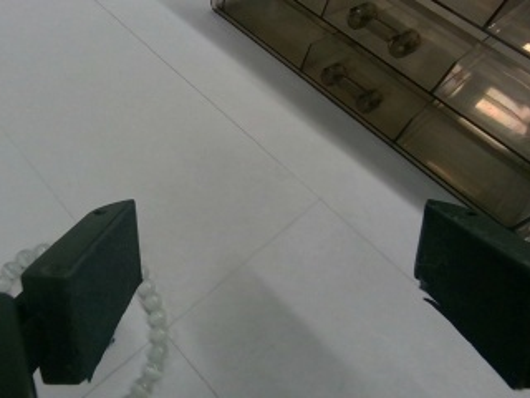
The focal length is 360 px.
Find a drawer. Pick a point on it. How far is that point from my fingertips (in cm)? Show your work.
Where the fingertips would meet: pixel (273, 219), depth ~ 11.2 cm
Drawer: pixel (355, 78), depth ~ 19.7 cm
Ahead = object depth - fingertip depth = 19.7 - 11.2 = 8.5 cm
Right of the fingertips ~ 5.2 cm
Down from the fingertips ~ -7.2 cm
Straight-line distance = sqrt(ahead**2 + right**2 + down**2) = sqrt(8.5**2 + 5.2**2 + (-7.2)**2) = 12.3 cm
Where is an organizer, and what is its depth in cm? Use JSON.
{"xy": [461, 75], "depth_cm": 16.1}
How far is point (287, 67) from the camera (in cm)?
22.5
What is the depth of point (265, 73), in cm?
21.8
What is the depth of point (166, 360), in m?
0.121
